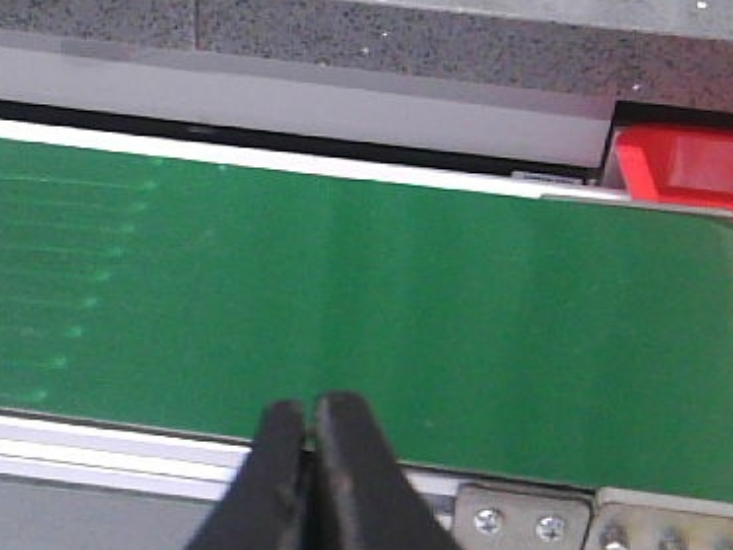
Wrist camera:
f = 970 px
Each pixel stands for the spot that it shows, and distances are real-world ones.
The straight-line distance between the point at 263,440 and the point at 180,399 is 17.2 cm.
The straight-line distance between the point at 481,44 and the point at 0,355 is 30.2 cm.
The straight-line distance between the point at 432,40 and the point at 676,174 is 15.1 cm.
